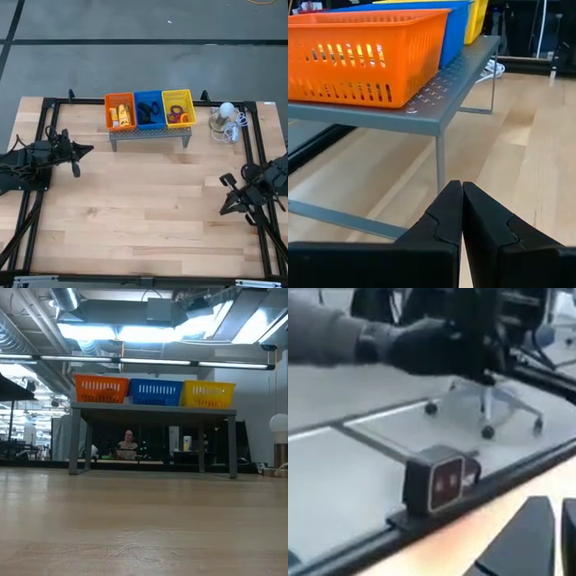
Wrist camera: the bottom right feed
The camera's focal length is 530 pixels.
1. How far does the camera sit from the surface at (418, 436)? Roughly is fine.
Somewhere near 272 centimetres.
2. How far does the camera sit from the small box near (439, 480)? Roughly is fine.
Somewhere near 43 centimetres.
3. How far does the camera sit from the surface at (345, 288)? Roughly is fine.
Somewhere near 419 centimetres.
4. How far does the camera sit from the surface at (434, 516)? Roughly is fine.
Somewhere near 44 centimetres.
